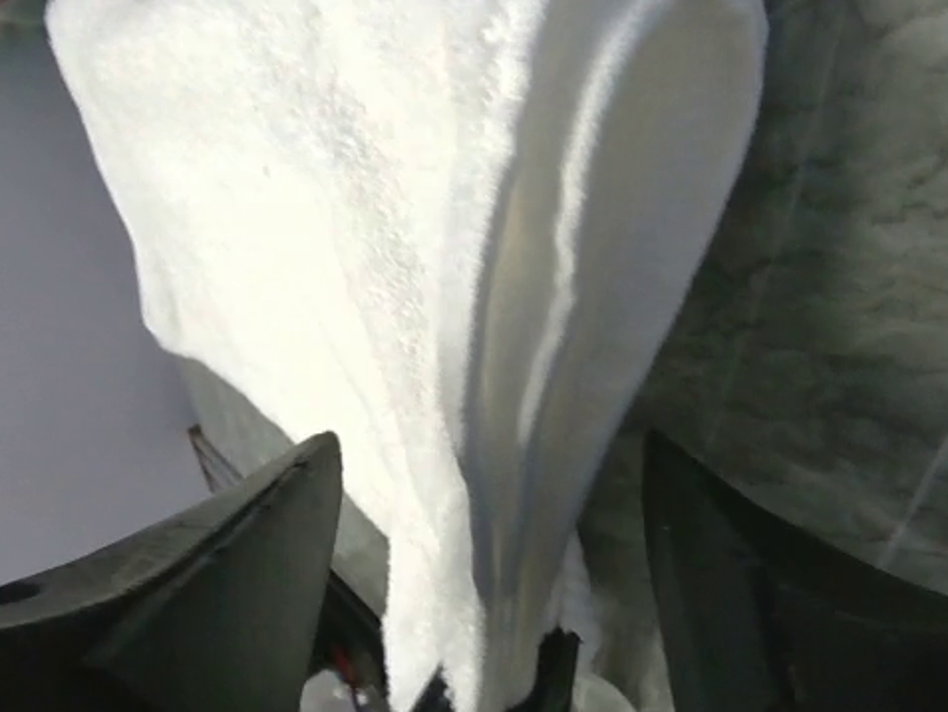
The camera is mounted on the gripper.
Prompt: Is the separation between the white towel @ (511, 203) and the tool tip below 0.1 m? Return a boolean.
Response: True

